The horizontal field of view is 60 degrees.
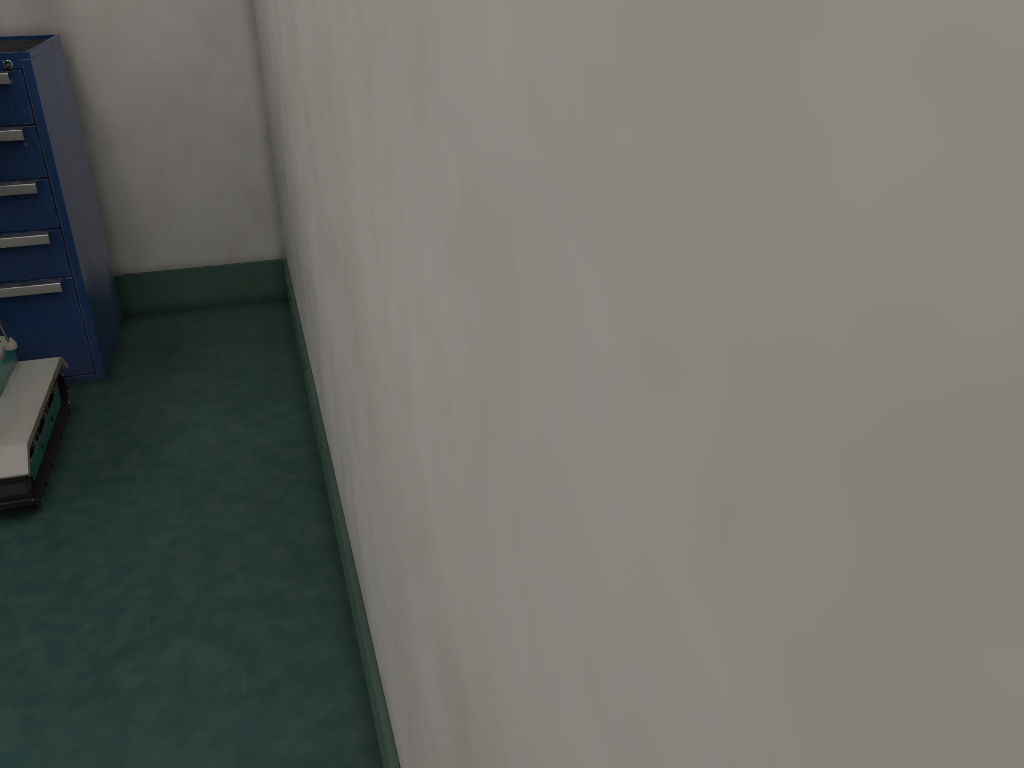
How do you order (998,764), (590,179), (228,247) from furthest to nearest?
(228,247), (590,179), (998,764)

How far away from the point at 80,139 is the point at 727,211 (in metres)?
2.835

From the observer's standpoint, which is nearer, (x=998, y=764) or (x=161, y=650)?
(x=998, y=764)

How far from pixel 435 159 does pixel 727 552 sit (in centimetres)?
27.4

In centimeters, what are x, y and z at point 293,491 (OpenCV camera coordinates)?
(-48.1, 23.7, 195.2)

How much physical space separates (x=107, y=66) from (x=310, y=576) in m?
1.762

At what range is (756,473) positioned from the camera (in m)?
0.164

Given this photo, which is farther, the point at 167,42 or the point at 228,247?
the point at 228,247

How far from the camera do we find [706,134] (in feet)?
0.539

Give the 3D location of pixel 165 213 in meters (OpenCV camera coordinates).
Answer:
(-1.095, -0.539, 2.802)

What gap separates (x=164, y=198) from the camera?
2.782m

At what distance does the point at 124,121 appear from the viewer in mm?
2658

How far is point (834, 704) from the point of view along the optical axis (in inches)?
5.87

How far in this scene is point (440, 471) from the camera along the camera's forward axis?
0.510 meters

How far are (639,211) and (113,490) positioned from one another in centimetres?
200.6

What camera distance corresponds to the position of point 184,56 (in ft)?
8.628

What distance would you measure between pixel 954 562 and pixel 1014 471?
18mm

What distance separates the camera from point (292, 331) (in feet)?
9.069

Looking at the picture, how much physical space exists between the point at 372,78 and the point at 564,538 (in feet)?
1.230

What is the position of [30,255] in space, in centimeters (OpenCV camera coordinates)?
(-123.6, -33.0, 227.6)

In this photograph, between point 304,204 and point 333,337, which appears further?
point 304,204

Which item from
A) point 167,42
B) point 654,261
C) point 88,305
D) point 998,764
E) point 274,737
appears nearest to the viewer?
point 998,764

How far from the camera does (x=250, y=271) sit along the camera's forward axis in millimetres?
2945
